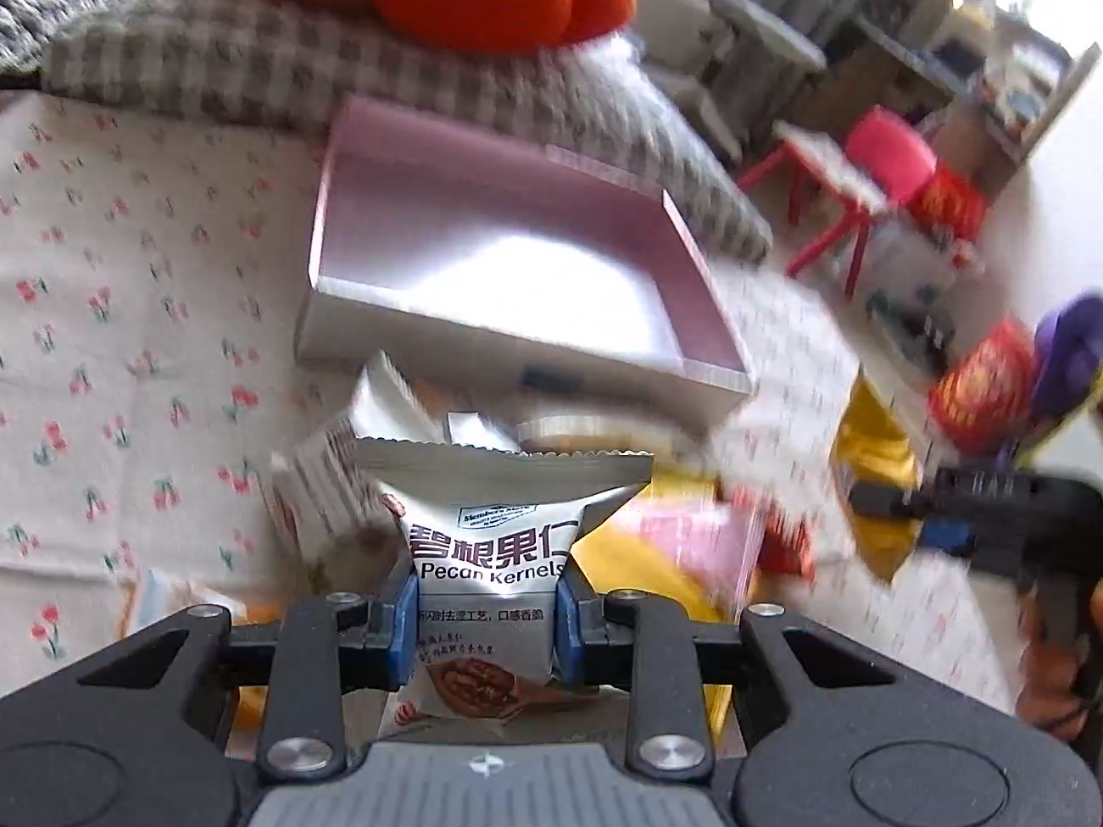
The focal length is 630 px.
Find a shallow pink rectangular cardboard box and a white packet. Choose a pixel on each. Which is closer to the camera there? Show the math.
Shallow pink rectangular cardboard box: pixel (481, 258), depth ≈ 38.1 cm
White packet: pixel (491, 525), depth ≈ 13.9 cm
Comparison: 13.9 < 38.1
Closer: white packet
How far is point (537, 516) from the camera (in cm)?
14.2
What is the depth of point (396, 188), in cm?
38.9
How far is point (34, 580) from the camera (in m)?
0.178
